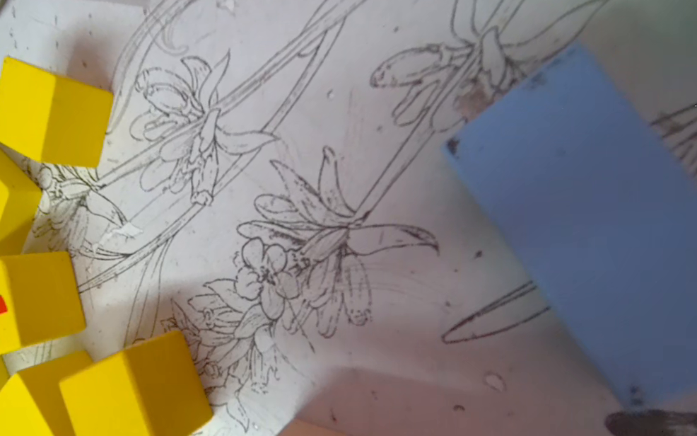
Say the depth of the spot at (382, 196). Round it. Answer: 13 cm
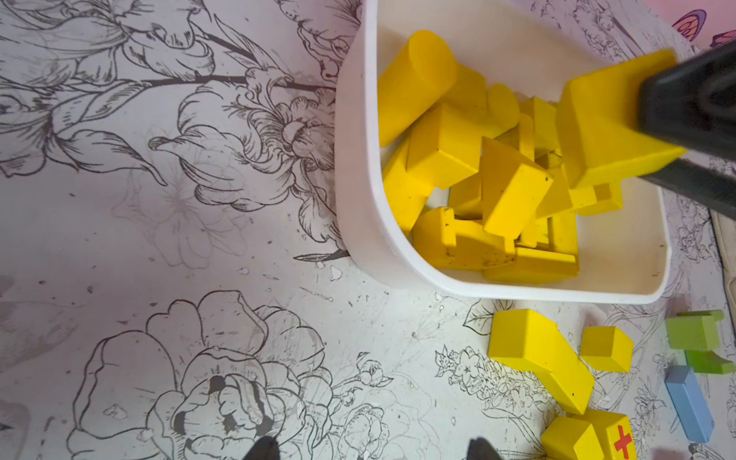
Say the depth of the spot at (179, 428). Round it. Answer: 15 cm
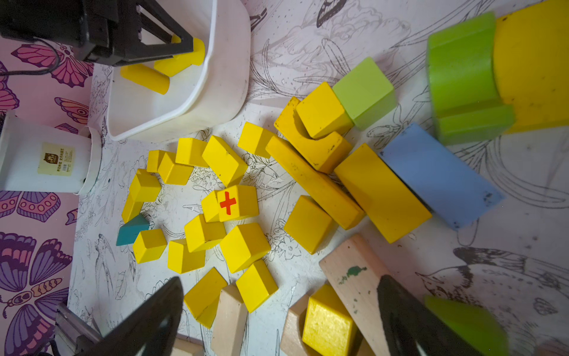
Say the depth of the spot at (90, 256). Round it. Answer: 46 cm
